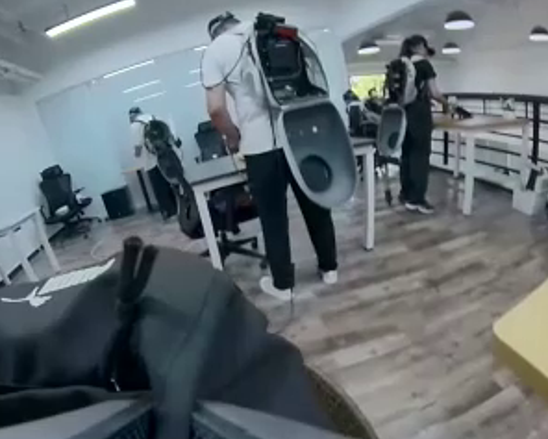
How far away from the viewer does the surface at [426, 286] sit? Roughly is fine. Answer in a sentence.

The picture puts the surface at [426, 286] at a depth of 1.7 m.

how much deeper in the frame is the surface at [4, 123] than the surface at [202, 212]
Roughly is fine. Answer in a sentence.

With the surface at [202, 212] set to zero depth, the surface at [4, 123] sits at 1.1 m.

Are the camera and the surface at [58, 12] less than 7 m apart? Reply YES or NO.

YES

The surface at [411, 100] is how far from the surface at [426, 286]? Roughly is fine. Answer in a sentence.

Taking depth into account, the surface at [426, 286] and the surface at [411, 100] are 1.7 m apart.

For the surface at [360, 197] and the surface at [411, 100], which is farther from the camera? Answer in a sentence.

Comparing the surface at [360, 197] with the surface at [411, 100], the object at greater depth is the surface at [360, 197].

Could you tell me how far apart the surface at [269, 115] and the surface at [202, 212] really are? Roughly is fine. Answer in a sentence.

The direct distance between the surface at [269, 115] and the surface at [202, 212] works out to 0.7 m.

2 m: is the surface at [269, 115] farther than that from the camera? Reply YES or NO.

NO

